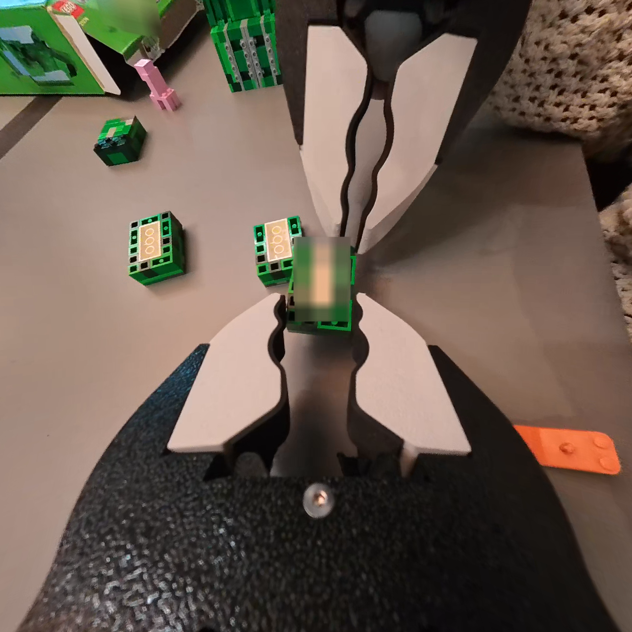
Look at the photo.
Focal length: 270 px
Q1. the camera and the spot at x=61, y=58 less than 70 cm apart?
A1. yes

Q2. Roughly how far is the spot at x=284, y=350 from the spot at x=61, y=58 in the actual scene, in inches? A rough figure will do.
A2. 18 in

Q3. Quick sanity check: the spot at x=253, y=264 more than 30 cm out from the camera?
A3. no

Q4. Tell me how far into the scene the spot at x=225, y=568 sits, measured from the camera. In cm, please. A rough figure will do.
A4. 4 cm

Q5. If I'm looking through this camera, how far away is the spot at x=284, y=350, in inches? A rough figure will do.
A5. 4 in

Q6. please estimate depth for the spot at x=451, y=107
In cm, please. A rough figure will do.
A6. 11 cm

